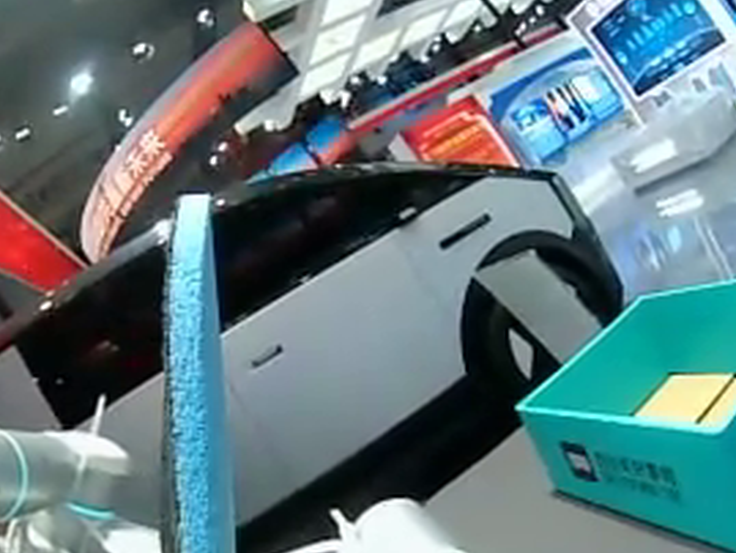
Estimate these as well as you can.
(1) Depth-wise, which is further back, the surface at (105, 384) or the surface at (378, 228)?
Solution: the surface at (378, 228)
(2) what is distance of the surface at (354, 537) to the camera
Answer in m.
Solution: 0.55 m
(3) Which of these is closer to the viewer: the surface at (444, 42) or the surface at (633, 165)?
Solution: the surface at (633, 165)
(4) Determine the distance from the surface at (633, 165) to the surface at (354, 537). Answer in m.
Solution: 7.08 m
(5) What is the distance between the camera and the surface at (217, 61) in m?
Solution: 6.45 m
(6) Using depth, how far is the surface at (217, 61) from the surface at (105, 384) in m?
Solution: 4.99 m
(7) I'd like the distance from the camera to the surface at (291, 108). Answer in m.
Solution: 7.39 m
